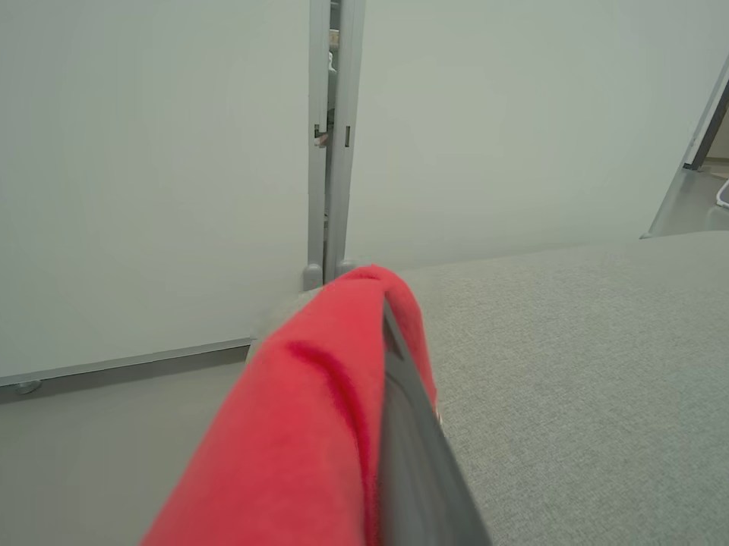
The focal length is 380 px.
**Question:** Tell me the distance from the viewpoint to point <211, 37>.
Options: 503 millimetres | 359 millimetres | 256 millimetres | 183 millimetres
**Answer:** 503 millimetres

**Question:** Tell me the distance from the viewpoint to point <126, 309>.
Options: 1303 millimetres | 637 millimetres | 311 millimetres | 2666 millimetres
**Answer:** 637 millimetres

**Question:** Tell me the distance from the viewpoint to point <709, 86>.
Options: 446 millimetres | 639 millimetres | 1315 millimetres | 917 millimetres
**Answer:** 917 millimetres

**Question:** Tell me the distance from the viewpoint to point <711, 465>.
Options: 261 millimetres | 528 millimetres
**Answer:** 261 millimetres

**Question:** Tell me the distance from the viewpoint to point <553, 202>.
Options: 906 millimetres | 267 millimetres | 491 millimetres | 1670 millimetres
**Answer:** 906 millimetres

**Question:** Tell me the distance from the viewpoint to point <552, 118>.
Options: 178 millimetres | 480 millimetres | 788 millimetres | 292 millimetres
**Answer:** 788 millimetres

